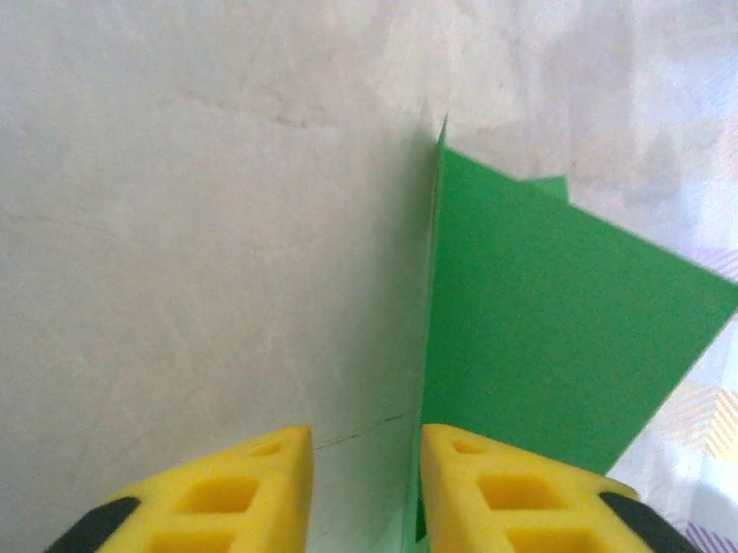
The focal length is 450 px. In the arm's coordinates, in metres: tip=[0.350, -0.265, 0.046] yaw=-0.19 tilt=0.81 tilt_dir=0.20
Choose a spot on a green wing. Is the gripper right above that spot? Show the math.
Green wing: at (542, 311)
Going straight down, the gripper lands at: (294, 409)
Error right in the picture ≈ 0.048 m
Error up in the picture ≈ 0.022 m
Picture right, in the arm's axes = (cos(yaw), sin(yaw)) = (cos(-0.19), sin(-0.19)) = (0.982, -0.189)
Picture up, in the arm's axes = (-sin(yaw), cos(yaw)) = (0.189, 0.982)
Move = error right × picture right + error up × picture up = 0.048 × (0.982, -0.189) + 0.022 × (0.189, 0.982) = (0.051, 0.013) m
Target = tip + move = (0.350, -0.265) + (0.051, 0.013) = (0.401, -0.252) m
Length of the move = √(0.051² + 0.013²) = 0.053 m
Lined up (within 0.02 m)? 0.053 ≥ 0.02, so no
